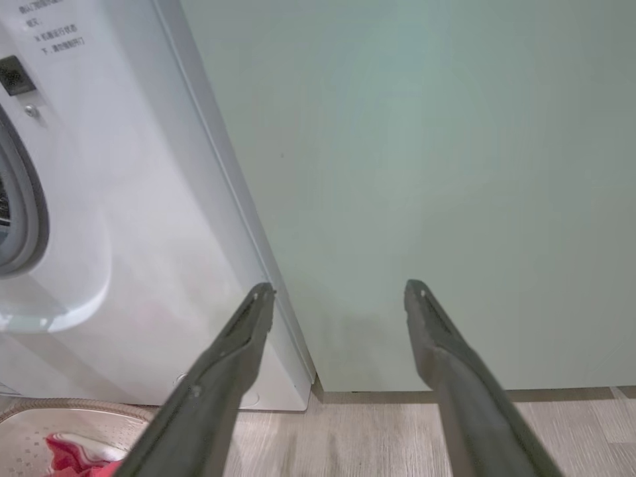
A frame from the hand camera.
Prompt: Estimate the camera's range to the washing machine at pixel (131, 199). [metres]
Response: 0.245 metres

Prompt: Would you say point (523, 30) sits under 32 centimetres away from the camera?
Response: Yes

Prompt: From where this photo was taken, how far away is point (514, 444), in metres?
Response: 0.056 metres

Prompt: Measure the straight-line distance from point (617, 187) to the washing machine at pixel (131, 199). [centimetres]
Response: 34.0 centimetres

